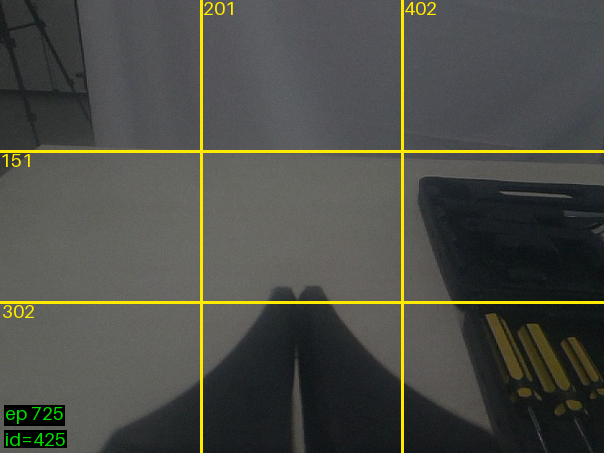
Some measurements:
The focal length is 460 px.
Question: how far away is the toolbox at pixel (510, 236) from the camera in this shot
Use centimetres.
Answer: Around 45.9 centimetres.

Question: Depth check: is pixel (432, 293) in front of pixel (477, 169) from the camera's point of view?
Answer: Yes.

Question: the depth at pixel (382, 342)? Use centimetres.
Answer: Around 37.5 centimetres.

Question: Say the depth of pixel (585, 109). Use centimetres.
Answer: Around 105.1 centimetres.

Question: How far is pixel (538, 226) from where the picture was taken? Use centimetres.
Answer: Around 49.4 centimetres.

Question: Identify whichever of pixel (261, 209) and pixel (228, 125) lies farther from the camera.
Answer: Pixel (228, 125).

